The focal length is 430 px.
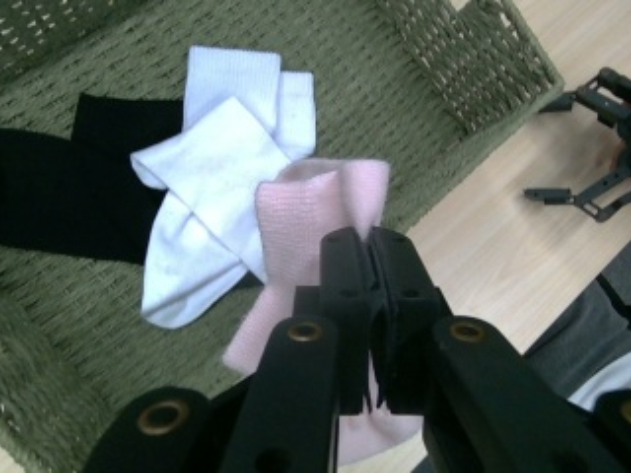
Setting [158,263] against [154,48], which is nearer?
[158,263]

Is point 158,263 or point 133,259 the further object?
point 133,259

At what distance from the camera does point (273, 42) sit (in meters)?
0.353

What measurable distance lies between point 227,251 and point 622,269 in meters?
1.412

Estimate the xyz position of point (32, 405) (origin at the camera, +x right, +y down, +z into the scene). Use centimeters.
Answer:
(-15.0, 9.0, 22.8)

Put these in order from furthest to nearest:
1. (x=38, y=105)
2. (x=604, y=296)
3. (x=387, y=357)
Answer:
(x=604, y=296) → (x=38, y=105) → (x=387, y=357)

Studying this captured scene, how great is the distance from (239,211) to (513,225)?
26.3 centimetres

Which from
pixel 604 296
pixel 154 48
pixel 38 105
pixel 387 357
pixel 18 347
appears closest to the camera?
pixel 387 357

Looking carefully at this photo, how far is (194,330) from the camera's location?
1.070ft

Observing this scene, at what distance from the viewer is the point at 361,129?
1.209 feet

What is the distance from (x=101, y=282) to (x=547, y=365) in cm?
47.9

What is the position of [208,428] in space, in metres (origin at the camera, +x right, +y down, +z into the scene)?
(-0.014, 0.025, 0.056)

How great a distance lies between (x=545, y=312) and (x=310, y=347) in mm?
416

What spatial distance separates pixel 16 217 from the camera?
29.3 cm

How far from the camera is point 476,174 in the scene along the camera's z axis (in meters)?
0.400

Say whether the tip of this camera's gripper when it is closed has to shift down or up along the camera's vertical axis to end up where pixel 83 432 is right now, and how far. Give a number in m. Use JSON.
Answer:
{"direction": "down", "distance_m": 0.108}

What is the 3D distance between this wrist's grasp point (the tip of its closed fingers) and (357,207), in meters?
0.020

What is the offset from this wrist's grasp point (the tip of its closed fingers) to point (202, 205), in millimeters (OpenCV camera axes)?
(-93, -30, 196)

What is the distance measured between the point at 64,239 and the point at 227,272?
0.381 ft

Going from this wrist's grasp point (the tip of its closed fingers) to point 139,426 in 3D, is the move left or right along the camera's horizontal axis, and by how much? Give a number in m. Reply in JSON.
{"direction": "left", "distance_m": 0.034}

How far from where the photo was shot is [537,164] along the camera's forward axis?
0.418 meters

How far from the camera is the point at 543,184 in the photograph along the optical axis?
0.419m

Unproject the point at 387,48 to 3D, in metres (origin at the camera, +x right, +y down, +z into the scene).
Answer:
(0.064, -0.167, 0.378)

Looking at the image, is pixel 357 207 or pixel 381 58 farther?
pixel 381 58

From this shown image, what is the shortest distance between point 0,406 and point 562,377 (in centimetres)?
53.0

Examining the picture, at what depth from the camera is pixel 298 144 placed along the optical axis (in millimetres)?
342

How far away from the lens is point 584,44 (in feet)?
1.438
